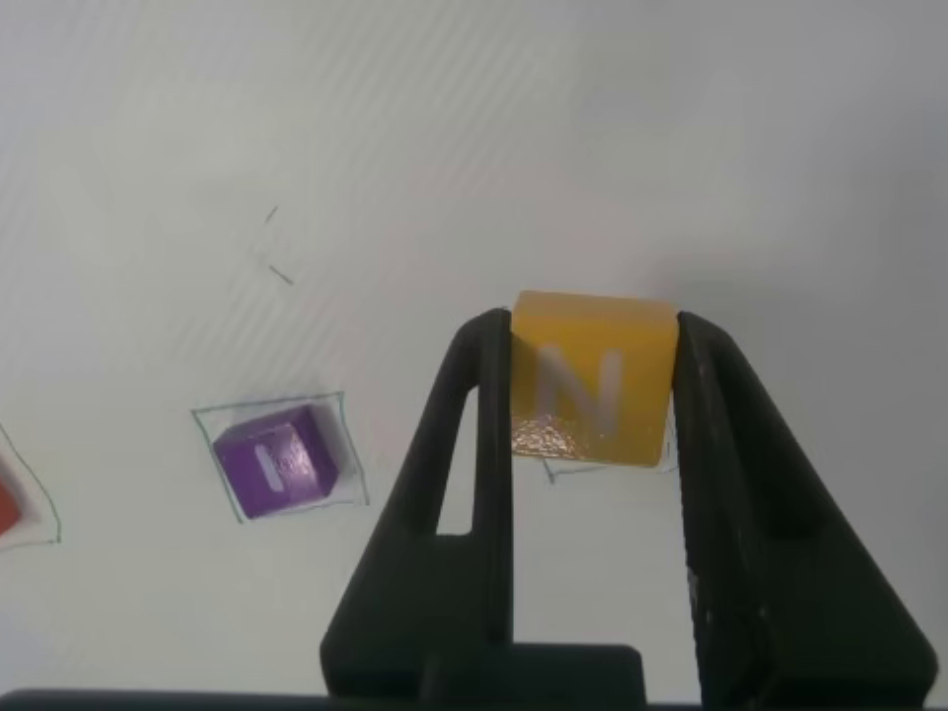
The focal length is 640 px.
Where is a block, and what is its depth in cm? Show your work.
Pixel: (593, 342)
Edge pixels: (584, 459), (597, 297)
Apparent size = sqrt((597 - 584)^2 + (459 - 297)^2) = 163 px
Actual size: about 3.2 cm
Depth = focal length * actual size / apparent size = 640 * 3.2 / 163 = 12.6 cm
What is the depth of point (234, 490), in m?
0.213
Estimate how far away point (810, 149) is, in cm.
20.5
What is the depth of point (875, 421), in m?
0.235
